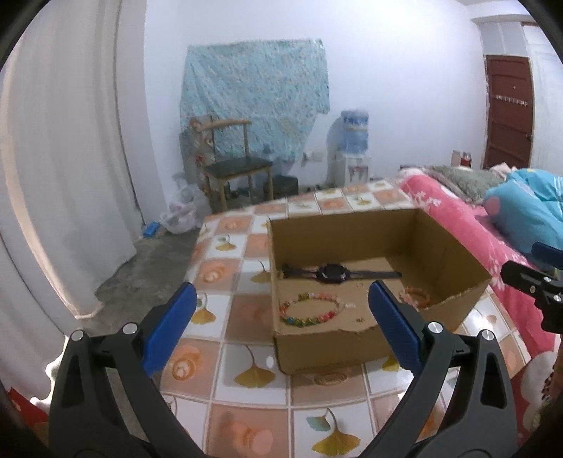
1. what is distance of the table @ (x=246, y=373) to the camera
Answer in cm.
23.6 cm.
2. Need depth of the spot at pixel (x=375, y=188) from the camera. Answer in cm.
70.9 cm.
3. Verify: the spot at pixel (x=322, y=397) has smaller depth from the camera than the spot at pixel (x=340, y=104).
Yes.
